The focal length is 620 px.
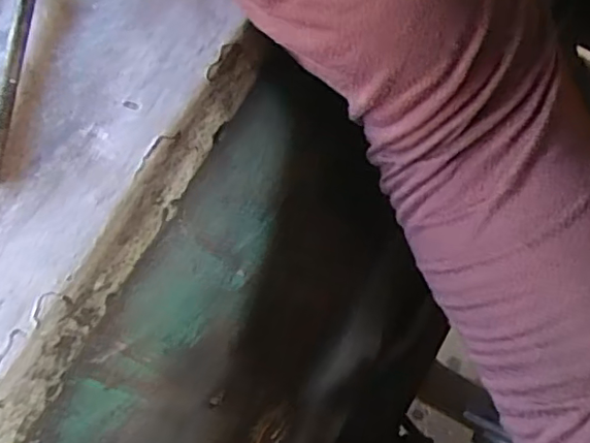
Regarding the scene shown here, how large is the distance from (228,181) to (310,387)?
160mm

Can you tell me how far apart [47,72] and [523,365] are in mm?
247

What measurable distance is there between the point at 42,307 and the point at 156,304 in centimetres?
5.5

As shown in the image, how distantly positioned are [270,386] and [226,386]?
0.037m

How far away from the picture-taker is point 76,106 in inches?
10.09

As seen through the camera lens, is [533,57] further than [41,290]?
Yes

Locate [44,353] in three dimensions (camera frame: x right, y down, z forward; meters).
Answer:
(-0.098, 0.052, 0.241)

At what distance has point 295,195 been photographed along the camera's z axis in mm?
337

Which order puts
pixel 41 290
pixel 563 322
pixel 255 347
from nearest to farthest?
pixel 41 290, pixel 563 322, pixel 255 347

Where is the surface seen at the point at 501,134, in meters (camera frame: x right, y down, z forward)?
(0.095, -0.040, 0.283)

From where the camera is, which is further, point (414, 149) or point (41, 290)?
point (414, 149)

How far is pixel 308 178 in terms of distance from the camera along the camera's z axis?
1.120 ft

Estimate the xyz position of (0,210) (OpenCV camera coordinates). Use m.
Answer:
(-0.118, -0.005, 0.244)

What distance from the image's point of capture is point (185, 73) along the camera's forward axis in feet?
0.883

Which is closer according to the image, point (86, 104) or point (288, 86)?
point (86, 104)

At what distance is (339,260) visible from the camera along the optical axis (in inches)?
15.00

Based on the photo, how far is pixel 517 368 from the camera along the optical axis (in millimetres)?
287

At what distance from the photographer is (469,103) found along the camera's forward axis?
0.897ft

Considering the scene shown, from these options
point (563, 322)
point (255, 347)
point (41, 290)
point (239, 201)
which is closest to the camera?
point (41, 290)

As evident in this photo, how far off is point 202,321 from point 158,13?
148 mm

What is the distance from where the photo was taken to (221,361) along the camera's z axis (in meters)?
0.323

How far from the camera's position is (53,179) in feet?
0.820

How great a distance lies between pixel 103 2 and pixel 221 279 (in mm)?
141
